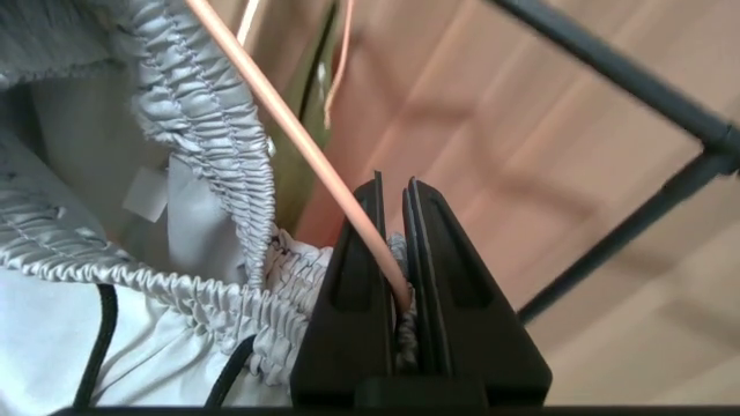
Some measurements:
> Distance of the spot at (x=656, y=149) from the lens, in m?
0.483 m.
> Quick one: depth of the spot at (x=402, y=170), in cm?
58.7 cm.
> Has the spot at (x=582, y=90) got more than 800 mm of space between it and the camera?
No.
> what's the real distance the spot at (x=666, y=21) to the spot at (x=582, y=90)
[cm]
9.9 cm.
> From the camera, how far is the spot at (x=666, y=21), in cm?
39.5 cm.
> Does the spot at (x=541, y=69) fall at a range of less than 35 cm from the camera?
No.
